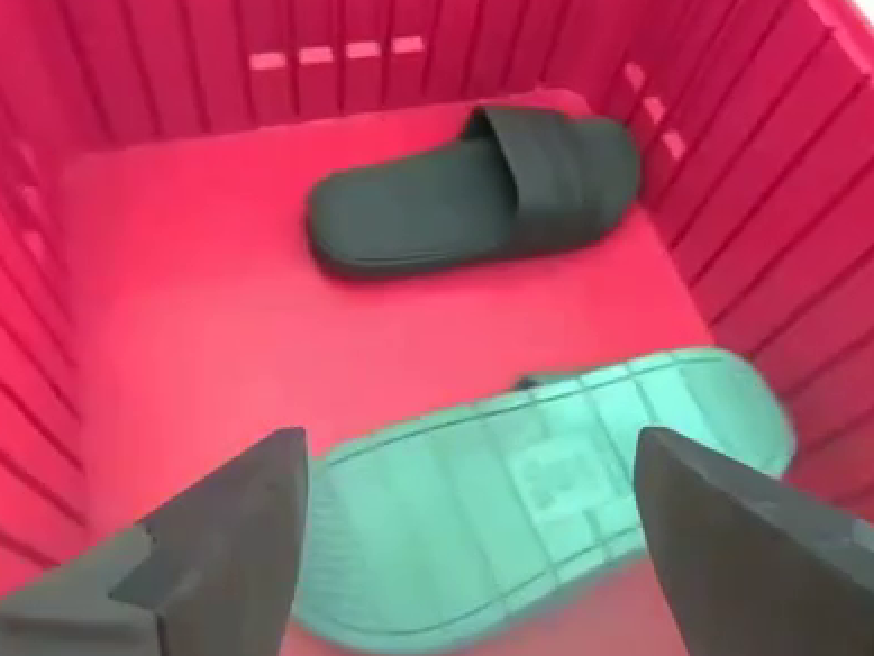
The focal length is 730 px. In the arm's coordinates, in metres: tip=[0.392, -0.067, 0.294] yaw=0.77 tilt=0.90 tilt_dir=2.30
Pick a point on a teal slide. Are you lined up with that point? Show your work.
Teal slide: at (472, 504)
Where the gripper would land if it went straight down: (410, 644)
Error right in the picture ≈ 0.026 m
Error up in the picture ≈ 0.057 m
Picture right, in the arm's axes = (cos(yaw), sin(yaw)) = (cos(0.77), sin(0.77)) = (0.718, 0.696)
Picture up, in the arm's axes = (-sin(yaw), cos(yaw)) = (-0.696, 0.718)
Move = error right × picture right + error up × picture up = 0.026 × (0.718, 0.696) + 0.057 × (-0.696, 0.718) = (-0.021, 0.059) m
New position = tip + move = (0.392, -0.067) + (-0.021, 0.059) = (0.371, -0.008) m
Length of the move = √((-0.021)² + 0.059²) = 0.063 m
Lined up (within 0.02 m)? 0.063 ≥ 0.02, so no
